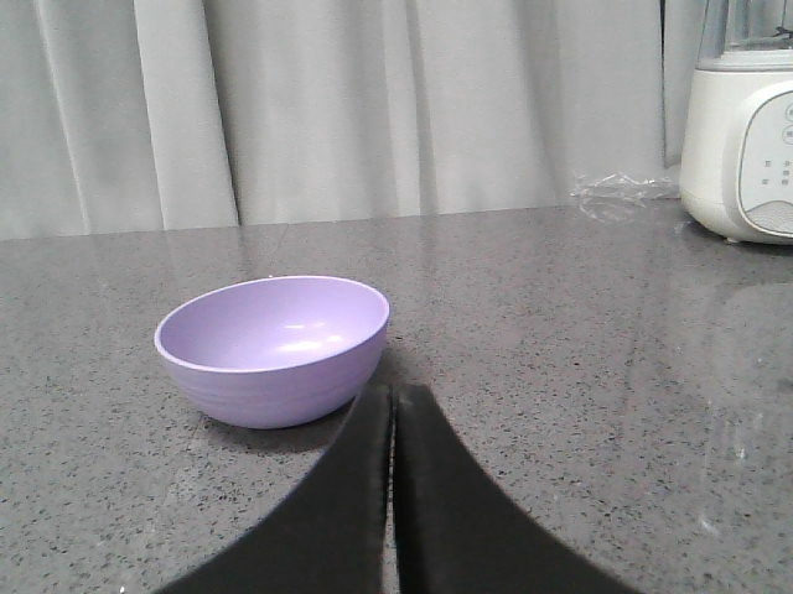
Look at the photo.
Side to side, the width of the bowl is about 11.5 centimetres.
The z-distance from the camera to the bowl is 40.6 centimetres.
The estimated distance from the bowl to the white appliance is 44.7 centimetres.
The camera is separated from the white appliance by 54.8 centimetres.
